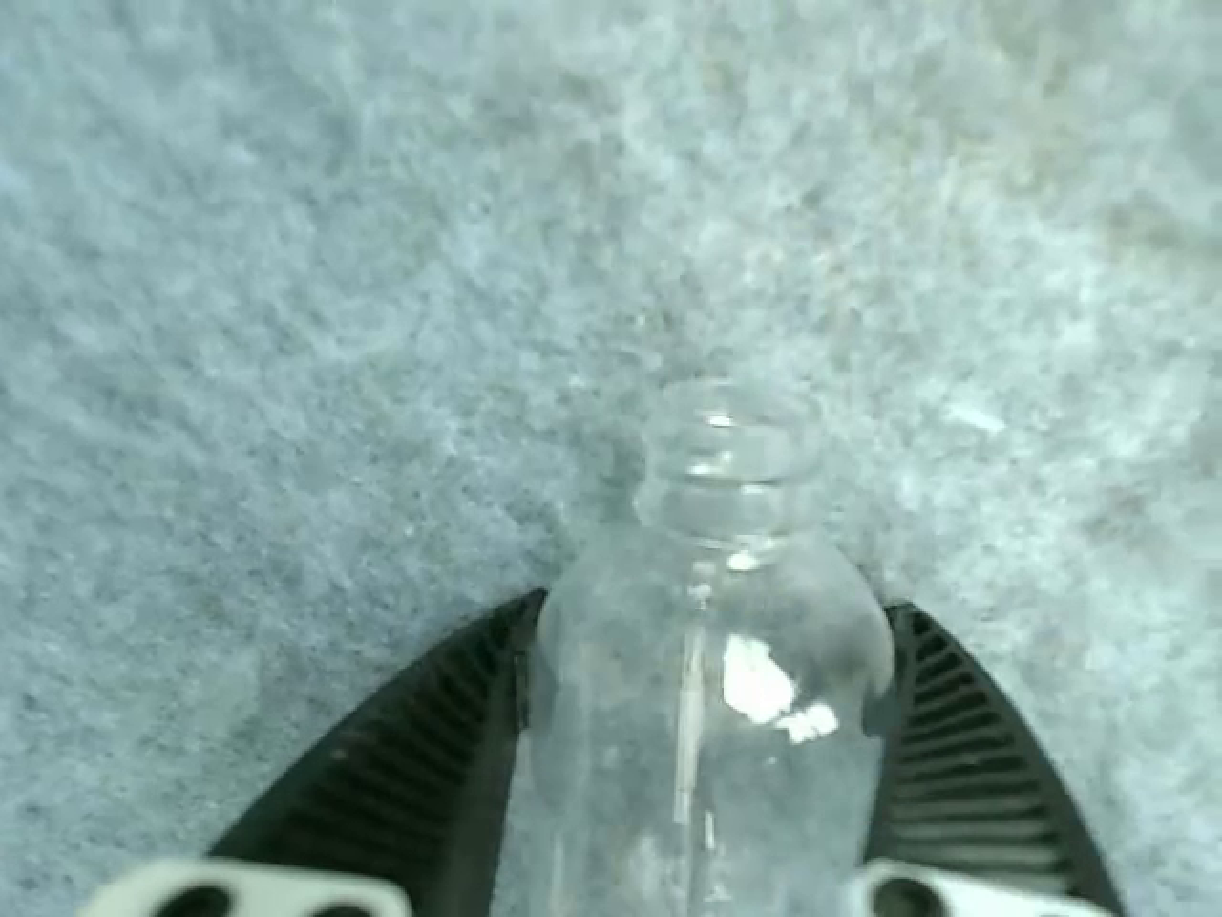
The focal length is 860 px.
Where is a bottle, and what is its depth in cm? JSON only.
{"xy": [715, 654], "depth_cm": 10.6}
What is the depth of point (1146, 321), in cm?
10.7
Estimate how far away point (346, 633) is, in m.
0.122
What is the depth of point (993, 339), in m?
0.108
